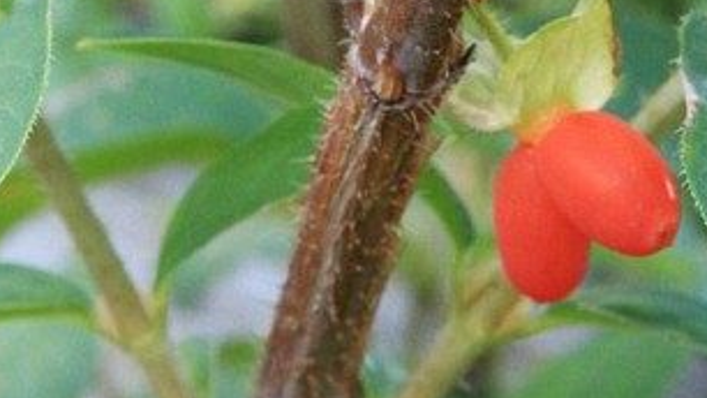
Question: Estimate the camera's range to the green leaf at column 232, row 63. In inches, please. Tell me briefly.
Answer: Approximately 10 in.

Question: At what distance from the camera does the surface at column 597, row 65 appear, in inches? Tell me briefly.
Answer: It's 9 in away.

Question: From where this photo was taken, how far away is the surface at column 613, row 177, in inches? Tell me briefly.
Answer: Roughly 9 in from the viewpoint.

